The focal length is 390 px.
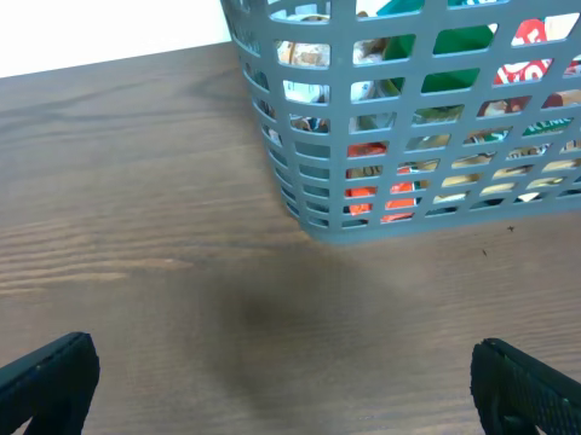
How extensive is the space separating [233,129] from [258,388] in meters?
0.28

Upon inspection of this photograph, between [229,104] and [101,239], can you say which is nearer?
[101,239]

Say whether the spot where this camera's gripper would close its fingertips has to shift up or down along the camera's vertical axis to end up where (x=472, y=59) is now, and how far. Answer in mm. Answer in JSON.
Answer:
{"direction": "up", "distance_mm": 107}

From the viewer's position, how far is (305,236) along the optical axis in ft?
1.21

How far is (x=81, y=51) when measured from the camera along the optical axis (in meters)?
0.54

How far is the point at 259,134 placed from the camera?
17.62 inches

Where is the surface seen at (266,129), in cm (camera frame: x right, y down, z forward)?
(-1.5, -5.6, 25.3)

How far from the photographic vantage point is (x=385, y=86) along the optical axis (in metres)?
0.20

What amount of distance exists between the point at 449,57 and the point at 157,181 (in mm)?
323

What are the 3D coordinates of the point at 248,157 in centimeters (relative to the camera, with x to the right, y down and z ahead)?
(-4.6, -6.5, 42.9)

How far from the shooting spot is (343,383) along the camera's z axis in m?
0.29

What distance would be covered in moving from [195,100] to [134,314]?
0.28 meters

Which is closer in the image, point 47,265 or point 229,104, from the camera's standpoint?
point 47,265

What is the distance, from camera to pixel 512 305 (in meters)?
0.32

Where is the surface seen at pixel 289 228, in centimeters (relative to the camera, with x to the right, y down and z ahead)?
(-0.1, 1.1, 37.4)

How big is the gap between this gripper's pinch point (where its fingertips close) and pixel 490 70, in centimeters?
17.1

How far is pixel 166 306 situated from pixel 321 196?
16.9 cm

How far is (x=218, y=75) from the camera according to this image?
1.690 ft

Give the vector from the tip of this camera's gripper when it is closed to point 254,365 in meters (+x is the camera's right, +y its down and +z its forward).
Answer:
(-0.025, 0.082, 0.210)

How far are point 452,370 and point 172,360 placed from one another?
0.22m

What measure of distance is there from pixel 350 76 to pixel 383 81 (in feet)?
0.08

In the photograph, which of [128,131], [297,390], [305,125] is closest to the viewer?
[305,125]

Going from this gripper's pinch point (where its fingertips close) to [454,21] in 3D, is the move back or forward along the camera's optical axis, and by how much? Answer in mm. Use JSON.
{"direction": "forward", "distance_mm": 67}

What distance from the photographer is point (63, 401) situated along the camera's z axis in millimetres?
83

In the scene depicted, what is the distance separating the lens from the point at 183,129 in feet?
1.51

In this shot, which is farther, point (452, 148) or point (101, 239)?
point (101, 239)

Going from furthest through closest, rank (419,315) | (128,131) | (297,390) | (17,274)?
(128,131) → (17,274) → (419,315) → (297,390)
